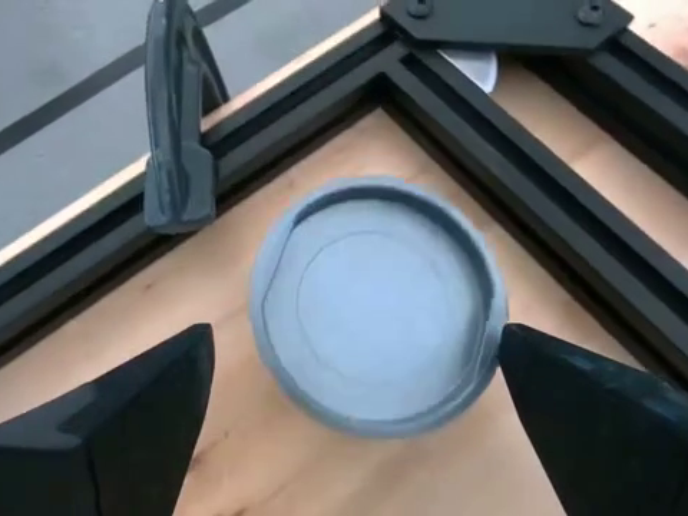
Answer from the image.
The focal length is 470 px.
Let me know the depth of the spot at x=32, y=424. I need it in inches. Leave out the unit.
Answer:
2.3
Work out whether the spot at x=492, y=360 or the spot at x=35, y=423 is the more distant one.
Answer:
spot at x=492, y=360
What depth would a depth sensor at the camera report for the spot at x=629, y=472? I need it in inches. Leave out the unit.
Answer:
2.8
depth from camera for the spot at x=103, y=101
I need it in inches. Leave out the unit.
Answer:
47.6
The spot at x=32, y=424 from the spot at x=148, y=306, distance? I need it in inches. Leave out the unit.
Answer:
4.2
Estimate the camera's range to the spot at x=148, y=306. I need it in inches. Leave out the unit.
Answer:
6.4
